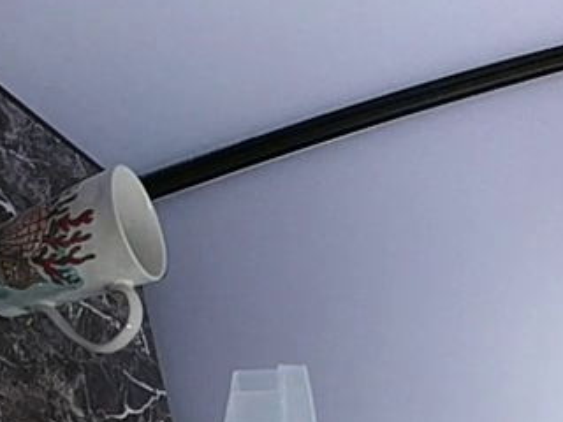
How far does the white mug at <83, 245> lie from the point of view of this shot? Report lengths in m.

0.42

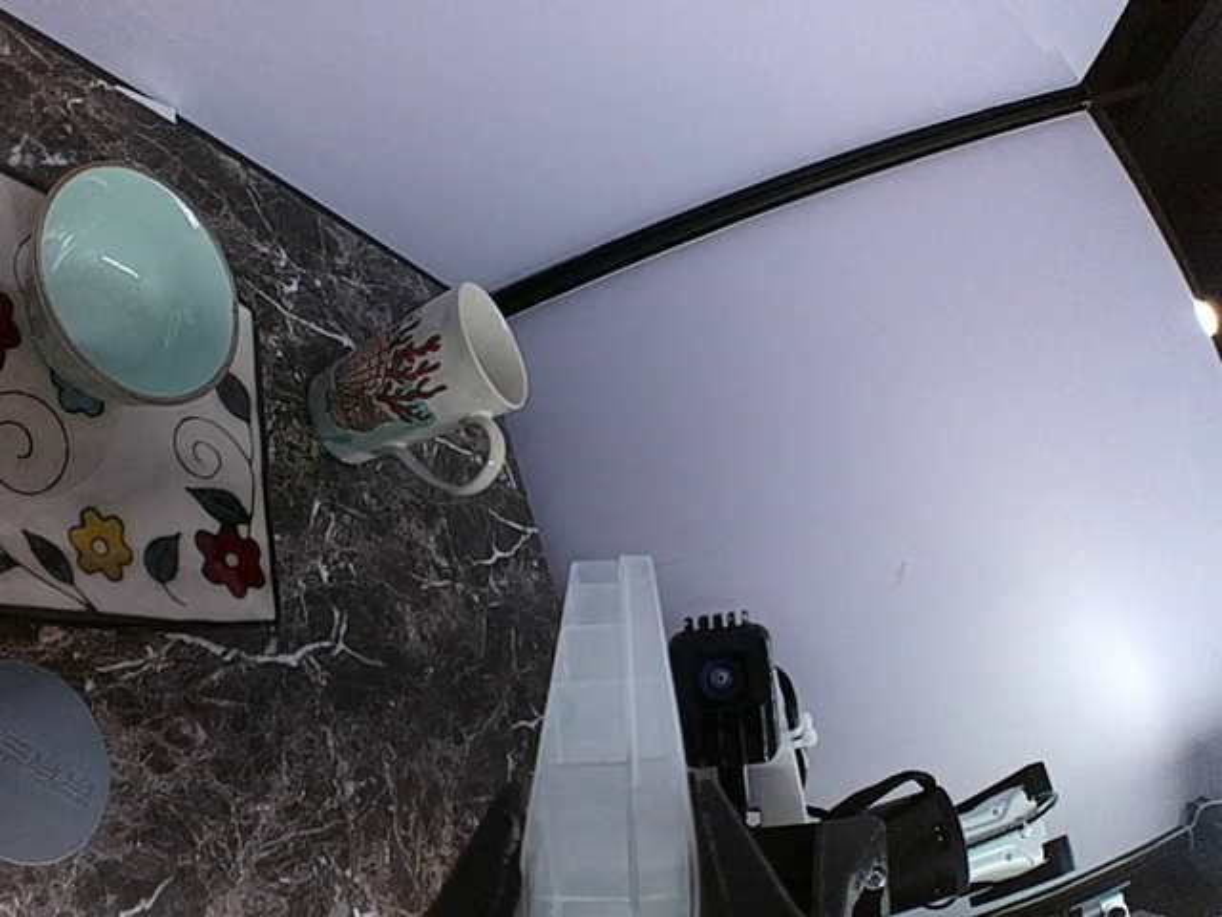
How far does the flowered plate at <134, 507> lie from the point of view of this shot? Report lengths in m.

0.26

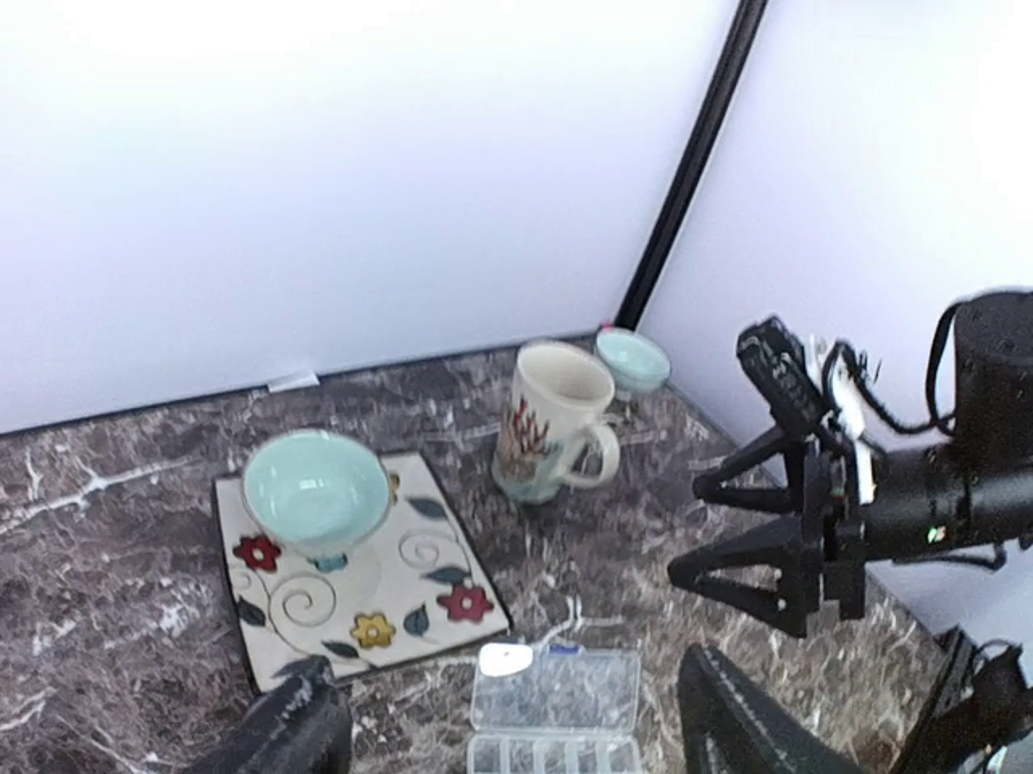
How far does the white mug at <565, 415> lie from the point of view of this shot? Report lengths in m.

0.47

